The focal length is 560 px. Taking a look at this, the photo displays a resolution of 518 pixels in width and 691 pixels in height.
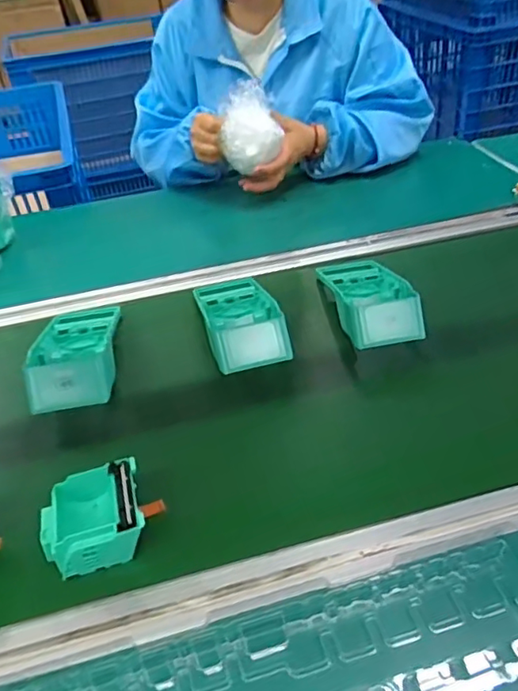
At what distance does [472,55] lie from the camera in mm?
1903

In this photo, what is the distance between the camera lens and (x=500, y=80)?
6.427 feet

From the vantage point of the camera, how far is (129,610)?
1.329ft

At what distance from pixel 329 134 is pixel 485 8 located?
3.914ft

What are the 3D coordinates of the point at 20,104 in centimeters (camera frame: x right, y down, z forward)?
(-68.0, -68.5, 165.4)

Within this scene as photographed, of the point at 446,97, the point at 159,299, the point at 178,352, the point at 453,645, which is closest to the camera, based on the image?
the point at 453,645

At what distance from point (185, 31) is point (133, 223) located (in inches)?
14.99

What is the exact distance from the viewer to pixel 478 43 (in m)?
1.856

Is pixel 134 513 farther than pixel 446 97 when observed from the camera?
No

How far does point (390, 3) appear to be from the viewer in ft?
7.671

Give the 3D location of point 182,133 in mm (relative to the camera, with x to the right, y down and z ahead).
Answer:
(-131, -362, 982)

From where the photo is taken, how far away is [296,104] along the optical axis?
1.020 metres

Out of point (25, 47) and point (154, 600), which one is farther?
point (25, 47)

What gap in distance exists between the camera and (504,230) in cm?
89.1

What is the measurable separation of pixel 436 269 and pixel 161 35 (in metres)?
0.676

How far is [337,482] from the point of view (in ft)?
2.079

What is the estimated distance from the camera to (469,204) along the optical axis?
36.95 inches

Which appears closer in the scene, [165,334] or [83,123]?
[165,334]

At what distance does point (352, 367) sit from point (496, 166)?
2.076 feet

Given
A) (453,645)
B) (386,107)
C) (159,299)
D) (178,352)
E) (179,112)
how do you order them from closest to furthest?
(453,645)
(178,352)
(159,299)
(386,107)
(179,112)

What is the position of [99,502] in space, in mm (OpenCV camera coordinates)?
(-134, 132, 464)

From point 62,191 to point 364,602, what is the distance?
0.953m

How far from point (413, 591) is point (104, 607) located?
0.753 ft
